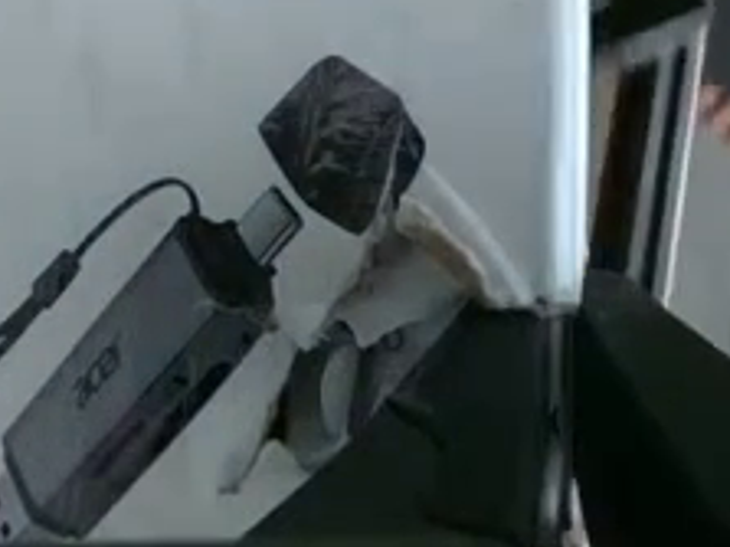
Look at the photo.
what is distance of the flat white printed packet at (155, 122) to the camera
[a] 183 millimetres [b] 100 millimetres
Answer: [b]
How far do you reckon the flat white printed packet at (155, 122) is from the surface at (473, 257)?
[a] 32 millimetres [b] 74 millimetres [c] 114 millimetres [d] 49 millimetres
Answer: [a]
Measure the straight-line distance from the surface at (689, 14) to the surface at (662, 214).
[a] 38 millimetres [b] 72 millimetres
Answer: [b]
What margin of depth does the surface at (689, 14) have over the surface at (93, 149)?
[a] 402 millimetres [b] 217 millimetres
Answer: [b]
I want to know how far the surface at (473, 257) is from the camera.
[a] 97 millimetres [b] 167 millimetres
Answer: [a]
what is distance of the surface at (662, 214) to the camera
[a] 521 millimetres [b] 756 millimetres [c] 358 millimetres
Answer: [c]
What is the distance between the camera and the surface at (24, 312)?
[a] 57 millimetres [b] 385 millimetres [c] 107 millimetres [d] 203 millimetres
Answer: [c]
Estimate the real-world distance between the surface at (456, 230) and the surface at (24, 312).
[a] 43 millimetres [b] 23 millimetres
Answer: [a]
